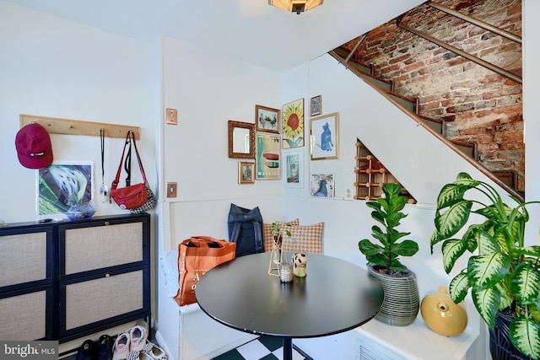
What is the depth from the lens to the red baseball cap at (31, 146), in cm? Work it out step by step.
Edges: (34, 122), (34, 169)
Real size parallel to the image plane ≈ 33.7 cm
Size in pixels = 169 − 122 = 47 px
Focal length ≈ 260 px
Depth = focal length × real size ÷ size in pixels = 260 × 33.7 ÷ 47 = 186.4 cm
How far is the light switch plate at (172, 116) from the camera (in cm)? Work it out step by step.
Edges: (171, 108), (171, 124)
Real size parallel to the image plane ≈ 15.0 cm
Size in pixels = 124 − 108 = 16 px
Depth = focal length × real size ÷ size in pixels = 260 × 15.0 ÷ 16 = 243.8 cm
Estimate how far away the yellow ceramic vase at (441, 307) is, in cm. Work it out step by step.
Edges: (425, 295), (461, 333)
Real size parallel to the image plane ≈ 31.0 cm
Size in pixels = √((461 − 425)² + (333 − 295)²) = 52 px
Depth = focal length × real size ÷ size in pixels = 260 × 31.0 ÷ 52 = 155.0 cm
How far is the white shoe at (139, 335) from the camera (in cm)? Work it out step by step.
Edges: (138, 320), (139, 350)
Real size parallel to the image plane ≈ 24.1 cm
Size in pixels = √((139 − 138)² + (350 − 320)²) = 30 px
Depth = focal length × real size ÷ size in pixels = 260 × 24.1 ÷ 30 = 208.9 cm
